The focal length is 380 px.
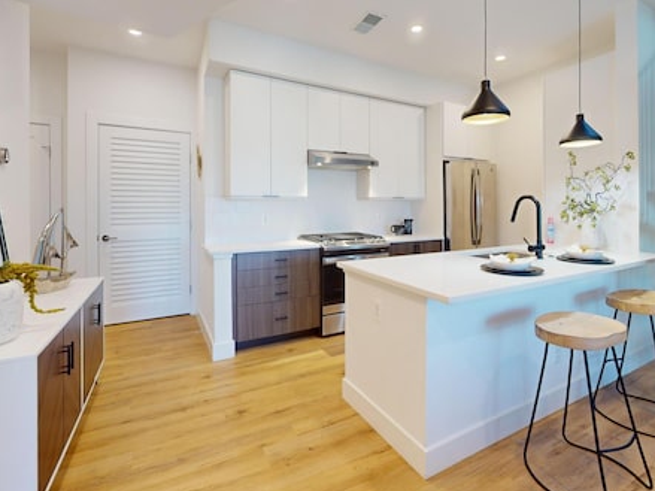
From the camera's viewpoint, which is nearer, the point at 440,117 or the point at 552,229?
the point at 552,229

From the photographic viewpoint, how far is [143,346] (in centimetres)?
363

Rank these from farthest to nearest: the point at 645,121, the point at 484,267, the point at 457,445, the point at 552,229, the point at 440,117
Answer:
the point at 440,117 → the point at 552,229 → the point at 645,121 → the point at 484,267 → the point at 457,445

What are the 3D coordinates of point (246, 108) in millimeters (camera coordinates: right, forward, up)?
(-747, 3660, 1305)

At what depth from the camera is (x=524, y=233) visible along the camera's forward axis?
4664 millimetres

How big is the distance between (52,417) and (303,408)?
4.26ft

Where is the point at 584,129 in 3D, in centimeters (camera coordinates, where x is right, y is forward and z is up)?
(186, 259, 84)

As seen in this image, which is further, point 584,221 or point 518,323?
point 584,221

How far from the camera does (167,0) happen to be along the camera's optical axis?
2.21 metres

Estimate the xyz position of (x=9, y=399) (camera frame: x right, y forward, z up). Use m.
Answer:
(-1.10, 1.42, -0.54)

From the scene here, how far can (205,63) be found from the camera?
3630mm

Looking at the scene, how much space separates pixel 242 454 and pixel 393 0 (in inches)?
131

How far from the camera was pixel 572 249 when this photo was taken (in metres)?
2.75

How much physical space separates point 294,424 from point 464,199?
3345 millimetres

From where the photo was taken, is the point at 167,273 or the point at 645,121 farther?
the point at 167,273

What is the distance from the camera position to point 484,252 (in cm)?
287

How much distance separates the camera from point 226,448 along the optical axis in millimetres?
2074

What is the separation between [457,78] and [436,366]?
418cm

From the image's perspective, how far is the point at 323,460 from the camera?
1.93 m

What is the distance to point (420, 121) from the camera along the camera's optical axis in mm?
4707

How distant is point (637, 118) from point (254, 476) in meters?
3.66

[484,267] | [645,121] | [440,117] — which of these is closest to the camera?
[484,267]

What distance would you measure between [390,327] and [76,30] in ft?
12.7
